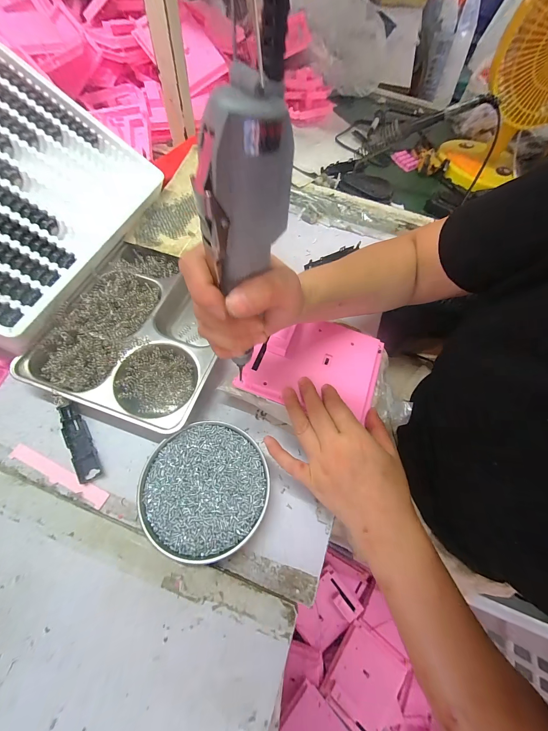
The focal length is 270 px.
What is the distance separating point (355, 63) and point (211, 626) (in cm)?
156.1

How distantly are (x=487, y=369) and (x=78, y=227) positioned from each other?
24.00 inches

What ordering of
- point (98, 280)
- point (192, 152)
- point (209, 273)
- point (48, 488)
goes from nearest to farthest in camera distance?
point (209, 273)
point (48, 488)
point (98, 280)
point (192, 152)

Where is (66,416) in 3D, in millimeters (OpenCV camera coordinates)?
(-250, 62, 317)

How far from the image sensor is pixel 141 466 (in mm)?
306

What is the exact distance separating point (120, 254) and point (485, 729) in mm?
617

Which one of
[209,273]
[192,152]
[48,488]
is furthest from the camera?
[192,152]

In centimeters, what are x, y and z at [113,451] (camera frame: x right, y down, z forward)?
(-18.9, 10.3, 31.0)

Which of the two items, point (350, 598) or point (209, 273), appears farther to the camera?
point (350, 598)

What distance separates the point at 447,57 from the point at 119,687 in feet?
7.875

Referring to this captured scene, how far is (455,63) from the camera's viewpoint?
1414 millimetres

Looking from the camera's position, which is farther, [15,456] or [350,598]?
[350,598]

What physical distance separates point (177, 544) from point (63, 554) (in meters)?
0.113

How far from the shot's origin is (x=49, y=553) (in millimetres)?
258

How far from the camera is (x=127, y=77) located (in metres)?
0.613

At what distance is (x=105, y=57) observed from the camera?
572 mm

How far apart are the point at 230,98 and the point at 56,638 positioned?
0.413 m

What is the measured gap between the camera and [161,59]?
1.474ft

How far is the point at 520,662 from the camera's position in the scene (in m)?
0.314

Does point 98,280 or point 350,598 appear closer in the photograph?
point 98,280

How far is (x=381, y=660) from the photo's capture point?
605 mm

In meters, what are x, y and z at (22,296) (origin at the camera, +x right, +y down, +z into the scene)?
(-0.299, -0.081, 0.315)

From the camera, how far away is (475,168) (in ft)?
2.020
